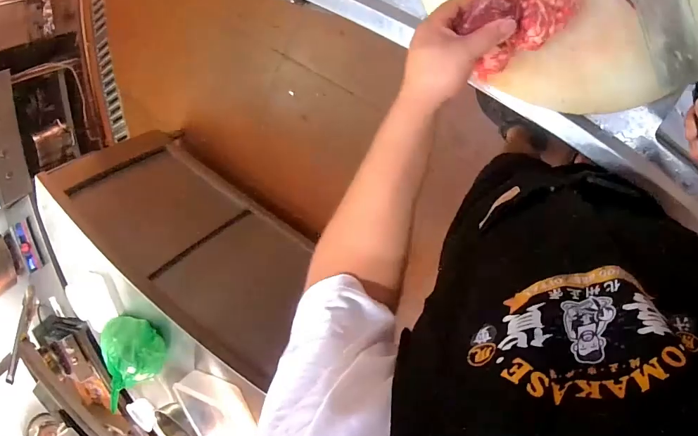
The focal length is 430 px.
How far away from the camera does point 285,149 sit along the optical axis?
1829mm

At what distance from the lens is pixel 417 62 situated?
1.289 ft

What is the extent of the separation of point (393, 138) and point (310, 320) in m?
0.18

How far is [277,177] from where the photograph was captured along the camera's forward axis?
1864 millimetres

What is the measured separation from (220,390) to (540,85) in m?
1.12

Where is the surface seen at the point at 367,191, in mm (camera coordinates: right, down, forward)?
(18, -24, 407)

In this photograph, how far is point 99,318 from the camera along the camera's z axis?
4.225ft

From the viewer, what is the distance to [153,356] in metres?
1.13

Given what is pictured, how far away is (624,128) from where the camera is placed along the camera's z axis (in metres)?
0.47

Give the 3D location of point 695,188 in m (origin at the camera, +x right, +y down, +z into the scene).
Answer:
(0.460, -0.052, 0.444)

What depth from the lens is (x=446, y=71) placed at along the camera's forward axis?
385 millimetres

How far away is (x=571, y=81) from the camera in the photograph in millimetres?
449

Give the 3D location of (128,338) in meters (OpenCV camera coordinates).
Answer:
(-0.667, 0.320, 1.113)

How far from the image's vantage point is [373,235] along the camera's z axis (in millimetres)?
401
